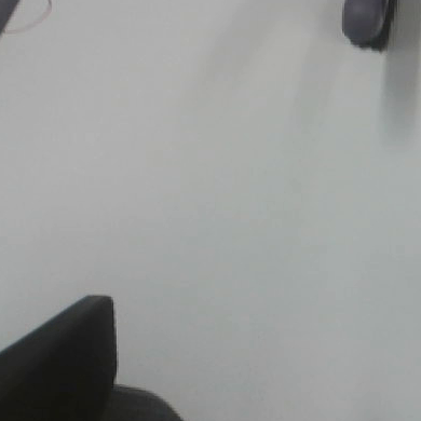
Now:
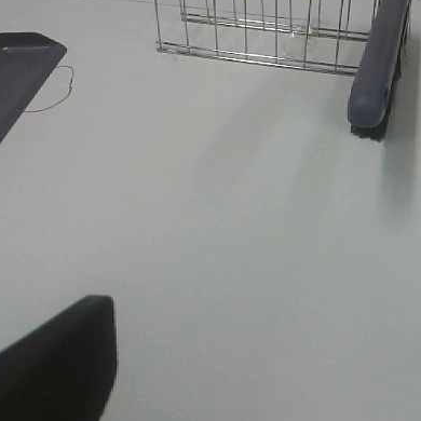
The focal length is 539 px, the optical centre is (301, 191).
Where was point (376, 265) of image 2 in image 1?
[376, 187]
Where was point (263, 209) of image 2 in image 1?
[260, 133]
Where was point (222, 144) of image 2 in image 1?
[214, 61]
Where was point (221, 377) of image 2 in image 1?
[223, 305]
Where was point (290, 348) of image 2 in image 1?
[290, 274]
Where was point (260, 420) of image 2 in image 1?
[262, 345]
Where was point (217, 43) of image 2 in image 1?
out of view
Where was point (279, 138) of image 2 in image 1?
[273, 53]
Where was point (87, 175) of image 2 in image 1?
[75, 101]
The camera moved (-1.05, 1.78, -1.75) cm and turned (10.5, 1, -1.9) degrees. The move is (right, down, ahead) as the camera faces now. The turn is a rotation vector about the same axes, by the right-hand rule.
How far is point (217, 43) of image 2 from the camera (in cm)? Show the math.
Match in image 1: out of view, so can't triangulate
Depth by eye ~ 67.6 cm
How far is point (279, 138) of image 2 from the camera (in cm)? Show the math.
Match in image 1: (273, 53)
Lens distortion: small
Without the rotation = (273, 53) rotated by (-10.5, -1, 1.9) degrees = (267, 154)
Parallax in y = 154 - 138 = 16 px
Pixels from centre = 154 - 191 = -37 px
Depth = (focal length * move down - pixels from centre * move ahead) / parallax = (539 * 1.78 - (-37) * (-1.75)) / 16 = (959.42 - 64.75) / 16 = 894.67 / 16 = 55.9 cm
